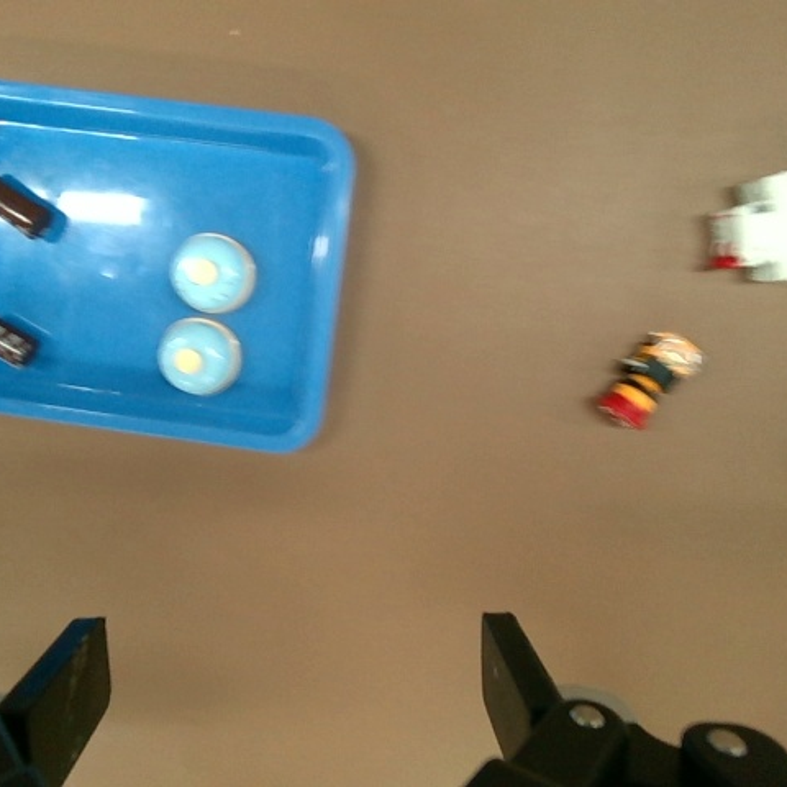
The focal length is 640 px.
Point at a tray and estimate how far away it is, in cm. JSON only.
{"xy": [138, 176], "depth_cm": 52.1}
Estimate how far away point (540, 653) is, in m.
0.571
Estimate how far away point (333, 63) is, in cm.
50.0
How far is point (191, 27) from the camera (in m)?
0.502
